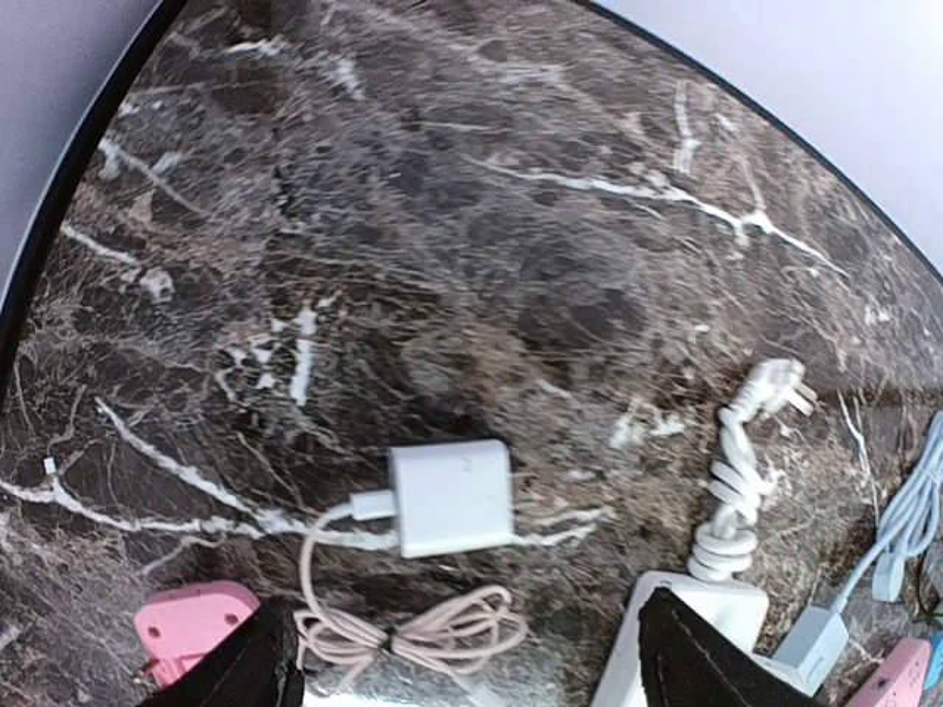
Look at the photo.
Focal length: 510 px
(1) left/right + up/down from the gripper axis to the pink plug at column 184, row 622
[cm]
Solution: 11.1 centimetres to the left, 7.5 centimetres down
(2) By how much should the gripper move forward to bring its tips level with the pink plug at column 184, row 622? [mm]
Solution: Approximately 41 millimetres
